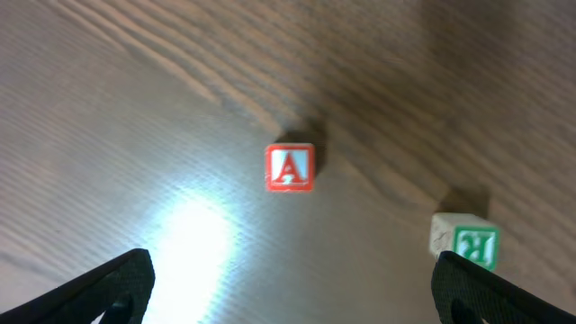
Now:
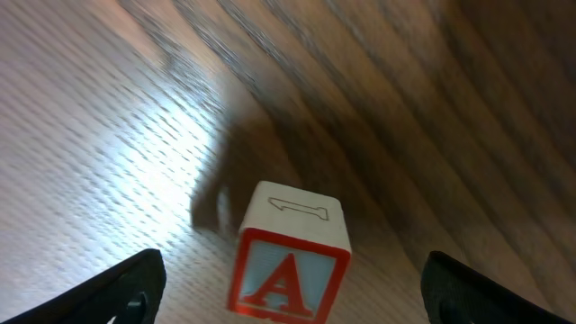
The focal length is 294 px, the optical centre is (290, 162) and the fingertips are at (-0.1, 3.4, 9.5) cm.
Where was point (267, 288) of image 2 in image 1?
[282, 173]
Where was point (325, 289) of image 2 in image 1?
[308, 166]
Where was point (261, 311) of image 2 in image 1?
[283, 186]
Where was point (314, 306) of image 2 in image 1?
[305, 177]
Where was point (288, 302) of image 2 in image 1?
[293, 178]
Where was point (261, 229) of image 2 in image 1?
[274, 145]
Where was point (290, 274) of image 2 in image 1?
[290, 163]
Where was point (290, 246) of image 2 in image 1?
[287, 149]
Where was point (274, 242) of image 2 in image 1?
[280, 149]
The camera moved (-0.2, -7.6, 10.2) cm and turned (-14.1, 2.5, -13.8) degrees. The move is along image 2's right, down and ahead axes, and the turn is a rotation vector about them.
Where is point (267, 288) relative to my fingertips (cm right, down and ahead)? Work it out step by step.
In image 1: (282, 173)
Lens distortion: small
With the camera's turn undone = (282, 173) rotated by (14.1, -2.5, 13.8) degrees = (275, 96)
Parallax in y = 96 - 288 = -192 px
Pixels from centre = 96 - 162 = -66 px
Depth = (focal length × move down - pixels from centre × move ahead) / parallax = (294 × (-7.6) - (-66) × 10.2) / (-192) = (-2234.4 - (-673.2)) / (-192) = -1561.2 / (-192) = 8.1 cm
Right of the camera = (x - centre x) × depth / focal length = (267 - 290) × 8.1 / 294 = -0.6 cm
Down from the camera = (y - centre y) × depth / focal length = (288 - 162) × 8.1 / 294 = 3.5 cm
Offset = (right, down, depth) - fingertips = (-0.6, 3.5, 8.1) - (-0.1, 3.4, 9.5) = (-0.5, 0.1, -1.4) cm
Between the fingers? yes
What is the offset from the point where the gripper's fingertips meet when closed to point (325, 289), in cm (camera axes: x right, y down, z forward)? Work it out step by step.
In image 1: (308, 166)
Lens distortion: small
With the camera's turn undone = (308, 166) rotated by (14.1, -2.5, 13.8) degrees = (303, 96)
Parallax in y = 96 - 289 = -193 px
Pixels from centre = 96 - 162 = -66 px
Depth = (focal length × move down - pixels from centre × move ahead) / parallax = (294 × (-7.6) - (-66) × 10.2) / (-193) = (-2234.4 - (-673.2)) / (-193) = -1561.2 / (-193) = 8.1 cm
Right of the camera = (x - centre x) × depth / focal length = (325 - 290) × 8.1 / 294 = 1.0 cm
Down from the camera = (y - centre y) × depth / focal length = (289 - 162) × 8.1 / 294 = 3.5 cm
Offset = (right, down, depth) - fingertips = (1.0, 3.5, 8.1) - (-0.1, 3.4, 9.5) = (1.1, 0.1, -1.4) cm
Between the fingers? yes
